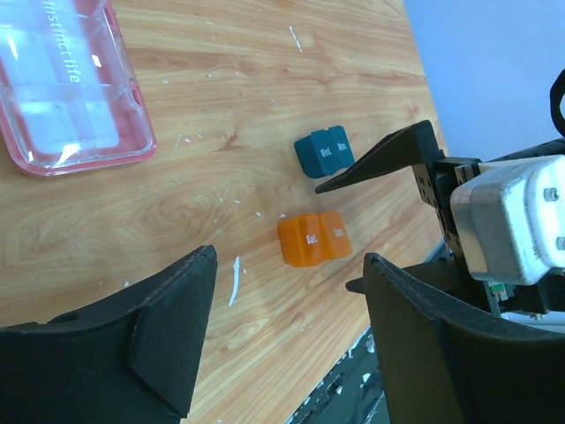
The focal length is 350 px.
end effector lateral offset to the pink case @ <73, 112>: left by 4.3 in
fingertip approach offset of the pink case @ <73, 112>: 2.6 in
